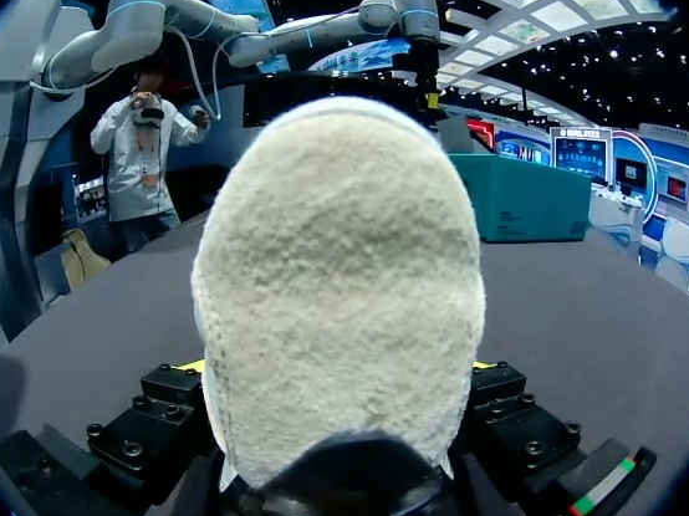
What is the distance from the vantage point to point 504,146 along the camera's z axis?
4.811 meters

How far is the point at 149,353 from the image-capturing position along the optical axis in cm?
14.4

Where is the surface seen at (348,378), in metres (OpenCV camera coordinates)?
(0.001, 0.022, 0.045)

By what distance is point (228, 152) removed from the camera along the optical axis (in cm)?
225.1

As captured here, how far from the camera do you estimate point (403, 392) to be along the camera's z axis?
4.6 centimetres

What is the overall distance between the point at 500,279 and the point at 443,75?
21.186ft

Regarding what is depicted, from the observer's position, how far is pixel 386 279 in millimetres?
47

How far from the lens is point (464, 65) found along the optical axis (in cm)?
442.7

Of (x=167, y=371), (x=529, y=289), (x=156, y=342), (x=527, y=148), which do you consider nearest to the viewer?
(x=167, y=371)

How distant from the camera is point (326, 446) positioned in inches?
1.70

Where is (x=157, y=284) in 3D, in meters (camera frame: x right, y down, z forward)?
(-0.218, 0.031, 0.252)

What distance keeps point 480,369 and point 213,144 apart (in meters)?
2.777

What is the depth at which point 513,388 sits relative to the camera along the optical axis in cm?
6.7

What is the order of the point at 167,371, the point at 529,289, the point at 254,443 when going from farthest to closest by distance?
the point at 529,289
the point at 167,371
the point at 254,443

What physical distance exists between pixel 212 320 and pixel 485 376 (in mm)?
86

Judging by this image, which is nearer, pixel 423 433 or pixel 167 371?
pixel 423 433

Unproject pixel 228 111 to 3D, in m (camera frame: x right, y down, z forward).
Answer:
(-1.151, -1.480, 2.167)

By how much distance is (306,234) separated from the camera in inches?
1.76

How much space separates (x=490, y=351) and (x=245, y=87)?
9.658 ft

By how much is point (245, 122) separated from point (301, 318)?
279.3cm

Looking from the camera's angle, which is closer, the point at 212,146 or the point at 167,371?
the point at 167,371

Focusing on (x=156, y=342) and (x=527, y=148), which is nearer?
(x=156, y=342)

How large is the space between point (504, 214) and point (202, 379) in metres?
0.434
